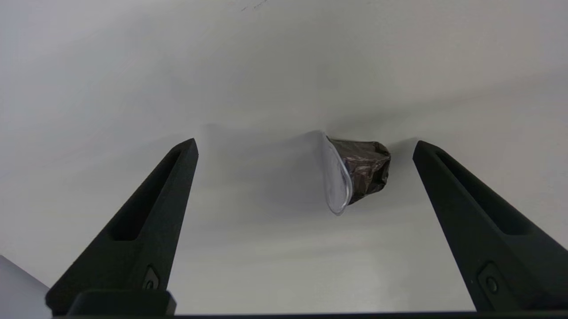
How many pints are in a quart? Two pints
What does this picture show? A small crumpled brown item with a pale flat rim, like a used coffee capsule, lies on a whitish surface between two black gripper fingers.
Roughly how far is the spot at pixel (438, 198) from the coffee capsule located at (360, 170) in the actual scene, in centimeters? 3.0
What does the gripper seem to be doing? Picking up or putting down a small item
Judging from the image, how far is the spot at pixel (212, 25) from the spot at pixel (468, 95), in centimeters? 10.4
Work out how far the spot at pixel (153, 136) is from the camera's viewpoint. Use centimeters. 14.2
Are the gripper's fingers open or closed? The fingers are open.
